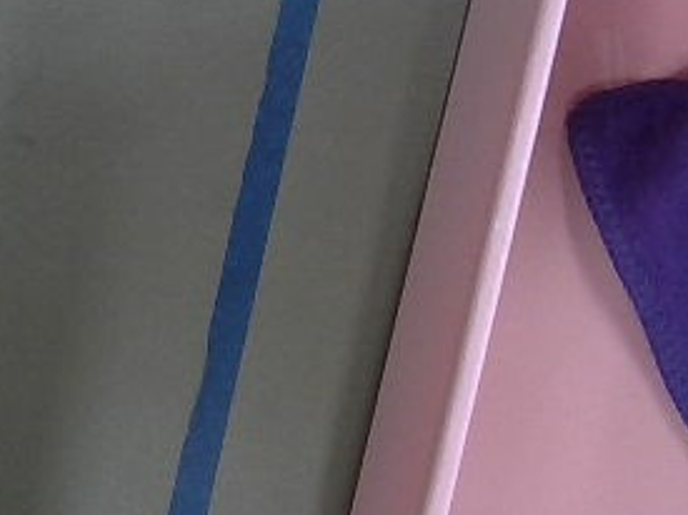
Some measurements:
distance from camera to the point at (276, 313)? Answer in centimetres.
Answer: 30.5 cm
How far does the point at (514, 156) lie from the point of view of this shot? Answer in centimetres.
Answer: 20.7 cm
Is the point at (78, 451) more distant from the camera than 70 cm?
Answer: no
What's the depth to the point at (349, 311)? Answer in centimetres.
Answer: 30.7 cm
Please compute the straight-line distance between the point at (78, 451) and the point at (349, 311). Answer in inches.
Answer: 3.1 in
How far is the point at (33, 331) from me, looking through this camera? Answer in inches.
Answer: 11.7 in
